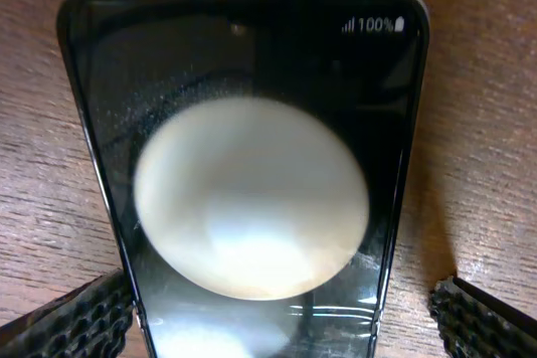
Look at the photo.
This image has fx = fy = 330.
Are the gripper fingertips closer than 4 centimeters to the phone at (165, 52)? Return a boolean. Answer: false
